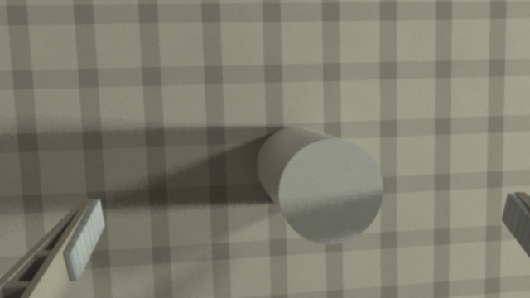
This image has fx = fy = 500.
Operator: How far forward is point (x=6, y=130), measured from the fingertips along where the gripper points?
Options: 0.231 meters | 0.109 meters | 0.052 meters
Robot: 0.052 meters
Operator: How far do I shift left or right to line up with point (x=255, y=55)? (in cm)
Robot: Left: 1.3 centimeters
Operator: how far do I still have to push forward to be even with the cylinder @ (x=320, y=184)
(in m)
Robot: 0.007 meters
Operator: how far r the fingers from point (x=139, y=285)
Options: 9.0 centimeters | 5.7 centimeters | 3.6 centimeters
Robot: 9.0 centimeters
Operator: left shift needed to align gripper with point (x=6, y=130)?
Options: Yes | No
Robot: Yes
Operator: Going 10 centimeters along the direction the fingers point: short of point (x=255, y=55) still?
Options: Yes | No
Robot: No
